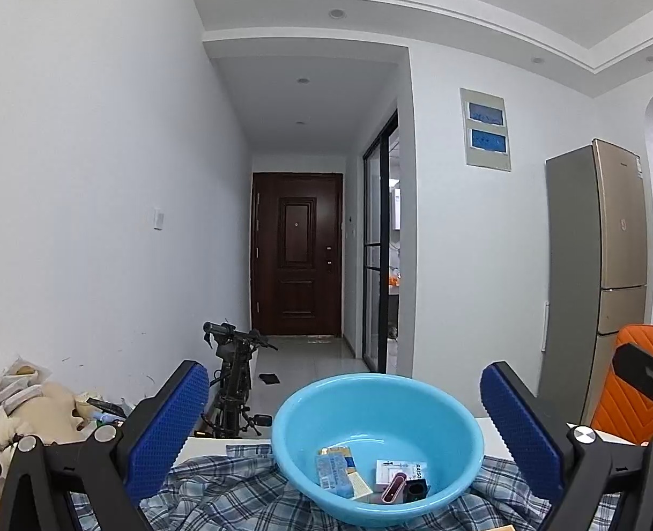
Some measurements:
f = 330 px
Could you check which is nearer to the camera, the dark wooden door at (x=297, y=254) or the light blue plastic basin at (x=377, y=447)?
the light blue plastic basin
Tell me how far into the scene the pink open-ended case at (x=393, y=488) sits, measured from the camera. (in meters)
0.379 m
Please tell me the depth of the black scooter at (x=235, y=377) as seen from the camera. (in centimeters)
118.8 cm
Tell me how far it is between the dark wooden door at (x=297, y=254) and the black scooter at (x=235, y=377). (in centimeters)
323.5 cm
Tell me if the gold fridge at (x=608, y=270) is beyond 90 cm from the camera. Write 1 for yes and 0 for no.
1
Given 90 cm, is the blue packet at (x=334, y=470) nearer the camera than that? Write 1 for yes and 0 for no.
1
